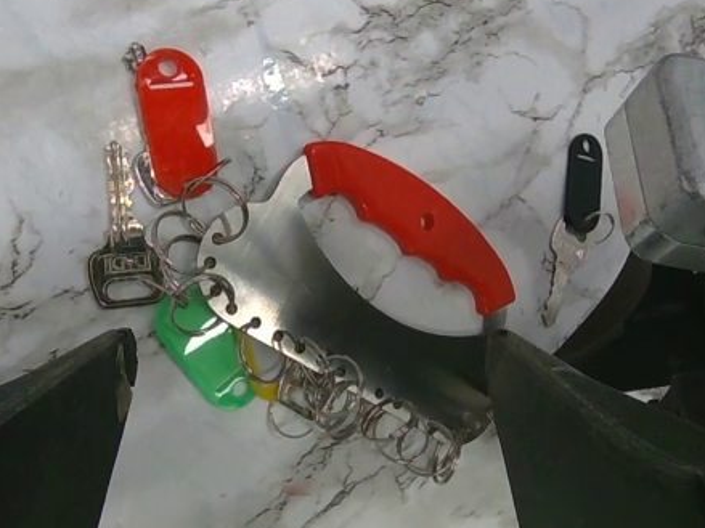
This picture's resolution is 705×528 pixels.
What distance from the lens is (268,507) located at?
0.230 m

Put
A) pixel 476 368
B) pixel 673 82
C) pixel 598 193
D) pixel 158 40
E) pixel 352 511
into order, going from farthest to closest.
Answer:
pixel 598 193
pixel 476 368
pixel 352 511
pixel 158 40
pixel 673 82

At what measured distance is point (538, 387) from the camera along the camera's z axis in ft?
0.376

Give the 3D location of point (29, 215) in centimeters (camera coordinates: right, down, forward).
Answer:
(-9.8, -1.5, 18.8)

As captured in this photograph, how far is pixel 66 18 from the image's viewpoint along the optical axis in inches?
7.56

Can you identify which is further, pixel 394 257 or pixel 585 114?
pixel 585 114

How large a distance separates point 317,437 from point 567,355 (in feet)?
0.324

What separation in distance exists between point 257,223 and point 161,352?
5.5cm

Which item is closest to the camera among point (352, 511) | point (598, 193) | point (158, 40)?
point (158, 40)

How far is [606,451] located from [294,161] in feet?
0.541

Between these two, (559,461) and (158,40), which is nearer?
(559,461)

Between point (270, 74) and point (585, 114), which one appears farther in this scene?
point (585, 114)

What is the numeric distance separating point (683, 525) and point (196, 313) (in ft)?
0.555

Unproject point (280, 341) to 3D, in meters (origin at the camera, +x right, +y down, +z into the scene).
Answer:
(-0.026, 0.028, 0.226)

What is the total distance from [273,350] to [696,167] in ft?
0.492

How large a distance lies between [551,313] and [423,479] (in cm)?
9.9

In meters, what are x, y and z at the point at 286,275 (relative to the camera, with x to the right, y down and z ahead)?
(-0.024, 0.004, 0.227)

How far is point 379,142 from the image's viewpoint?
0.820 feet

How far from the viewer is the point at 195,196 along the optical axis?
8.32 inches

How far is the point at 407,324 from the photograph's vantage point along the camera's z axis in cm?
25.8

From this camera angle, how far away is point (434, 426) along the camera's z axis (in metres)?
0.264

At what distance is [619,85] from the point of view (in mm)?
320

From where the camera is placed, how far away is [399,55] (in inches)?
10.00
